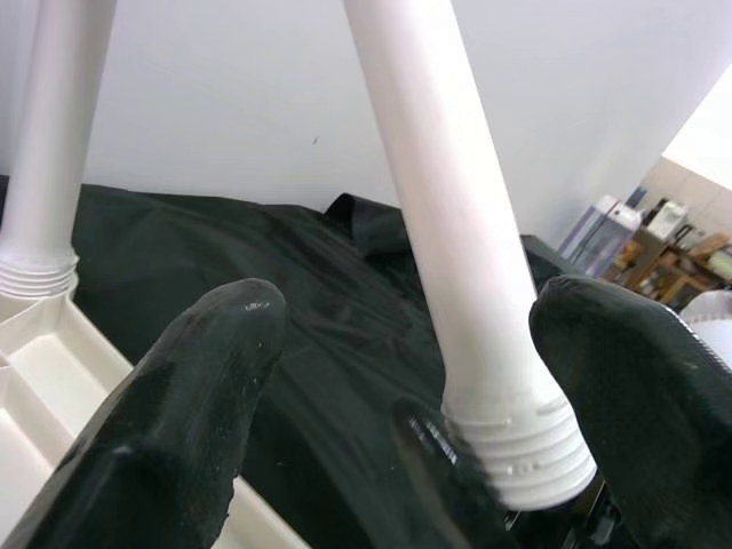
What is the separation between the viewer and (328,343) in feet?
1.496

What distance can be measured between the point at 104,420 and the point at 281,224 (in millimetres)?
590

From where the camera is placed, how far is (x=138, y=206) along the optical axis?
488mm

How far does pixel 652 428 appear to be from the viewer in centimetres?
6.5

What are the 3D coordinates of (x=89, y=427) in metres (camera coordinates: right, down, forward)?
(-0.035, 0.019, 0.058)

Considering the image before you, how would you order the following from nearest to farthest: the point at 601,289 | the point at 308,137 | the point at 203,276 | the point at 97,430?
the point at 97,430, the point at 601,289, the point at 203,276, the point at 308,137

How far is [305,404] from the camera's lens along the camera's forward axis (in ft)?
1.213

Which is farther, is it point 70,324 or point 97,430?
point 70,324

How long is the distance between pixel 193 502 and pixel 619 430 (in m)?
0.063

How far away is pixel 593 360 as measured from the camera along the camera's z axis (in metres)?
0.079

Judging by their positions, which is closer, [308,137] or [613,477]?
[613,477]

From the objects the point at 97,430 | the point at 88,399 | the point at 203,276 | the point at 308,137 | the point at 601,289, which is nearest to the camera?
the point at 97,430

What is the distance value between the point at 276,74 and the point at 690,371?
0.548m

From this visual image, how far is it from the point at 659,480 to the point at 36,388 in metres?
0.305

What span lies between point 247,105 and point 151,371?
1.704 feet

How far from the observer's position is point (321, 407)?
0.376 m

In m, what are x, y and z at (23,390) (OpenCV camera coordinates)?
(-0.193, 0.065, 0.257)

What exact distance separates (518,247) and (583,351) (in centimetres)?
6.9

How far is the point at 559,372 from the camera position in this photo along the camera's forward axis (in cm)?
9.1

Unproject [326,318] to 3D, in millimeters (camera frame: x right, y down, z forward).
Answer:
(-48, 48, 492)

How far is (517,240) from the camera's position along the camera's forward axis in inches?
5.79

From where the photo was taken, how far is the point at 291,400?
0.366m

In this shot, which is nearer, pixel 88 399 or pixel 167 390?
pixel 167 390
